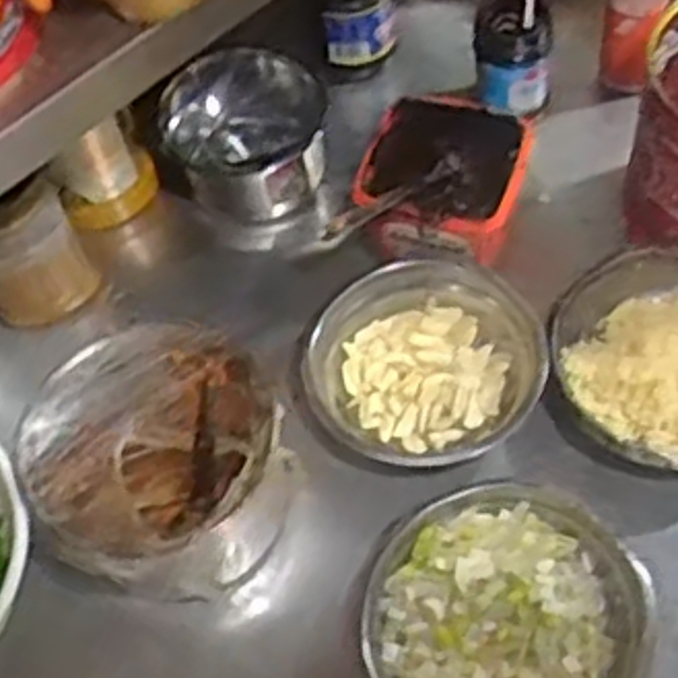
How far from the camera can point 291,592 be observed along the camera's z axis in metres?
0.811

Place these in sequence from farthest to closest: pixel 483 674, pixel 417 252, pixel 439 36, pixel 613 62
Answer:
1. pixel 439 36
2. pixel 613 62
3. pixel 417 252
4. pixel 483 674

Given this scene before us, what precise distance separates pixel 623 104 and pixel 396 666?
0.499m

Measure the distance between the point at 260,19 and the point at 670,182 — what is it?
0.373 m

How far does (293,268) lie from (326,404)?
161mm

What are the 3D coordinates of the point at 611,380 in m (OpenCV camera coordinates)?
(0.192, 0.029, 0.819)

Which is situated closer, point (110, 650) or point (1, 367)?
point (110, 650)

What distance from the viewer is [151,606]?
0.783m

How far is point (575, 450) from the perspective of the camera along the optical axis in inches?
32.05

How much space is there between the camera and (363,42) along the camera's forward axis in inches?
39.73

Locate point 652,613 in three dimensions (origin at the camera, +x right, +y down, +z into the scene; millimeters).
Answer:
(201, 176, 740)

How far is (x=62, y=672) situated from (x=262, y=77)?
1.614 feet

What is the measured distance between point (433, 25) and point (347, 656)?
611 millimetres

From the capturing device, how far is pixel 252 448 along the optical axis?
726 millimetres

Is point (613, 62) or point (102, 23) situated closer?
point (102, 23)

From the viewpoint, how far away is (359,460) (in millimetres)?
823

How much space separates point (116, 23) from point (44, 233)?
0.633 ft

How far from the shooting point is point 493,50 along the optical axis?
0.920 m

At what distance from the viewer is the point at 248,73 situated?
0.981 metres

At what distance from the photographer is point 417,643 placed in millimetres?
730

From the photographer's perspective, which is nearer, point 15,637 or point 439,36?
point 15,637

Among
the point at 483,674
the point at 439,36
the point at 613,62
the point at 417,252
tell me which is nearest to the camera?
the point at 483,674

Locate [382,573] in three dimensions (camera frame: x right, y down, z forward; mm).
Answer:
(28, 150, 751)
